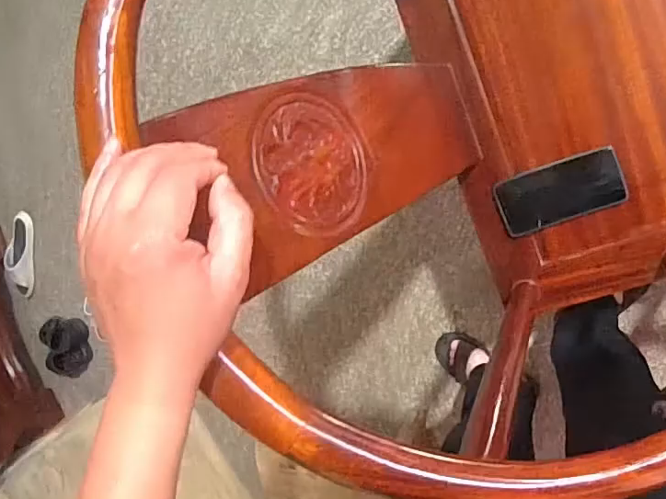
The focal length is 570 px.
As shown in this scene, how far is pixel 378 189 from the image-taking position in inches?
19.83

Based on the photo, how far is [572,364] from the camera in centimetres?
91.2

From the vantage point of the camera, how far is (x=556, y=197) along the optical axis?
0.684 m

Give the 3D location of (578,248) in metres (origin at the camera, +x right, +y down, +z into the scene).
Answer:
(0.317, -0.006, 0.694)

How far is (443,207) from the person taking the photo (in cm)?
124.2

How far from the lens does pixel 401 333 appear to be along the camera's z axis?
1346mm

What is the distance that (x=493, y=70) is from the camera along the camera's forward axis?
2.261ft

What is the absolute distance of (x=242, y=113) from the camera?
15.50 inches

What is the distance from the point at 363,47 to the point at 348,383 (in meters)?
0.831

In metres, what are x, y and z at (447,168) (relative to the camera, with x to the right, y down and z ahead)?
(0.117, -0.086, 0.592)

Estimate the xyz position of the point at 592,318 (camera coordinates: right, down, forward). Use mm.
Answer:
(519, 135, 1048)

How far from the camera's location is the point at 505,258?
2.428 feet

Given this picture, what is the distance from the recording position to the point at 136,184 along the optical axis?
10.84 inches
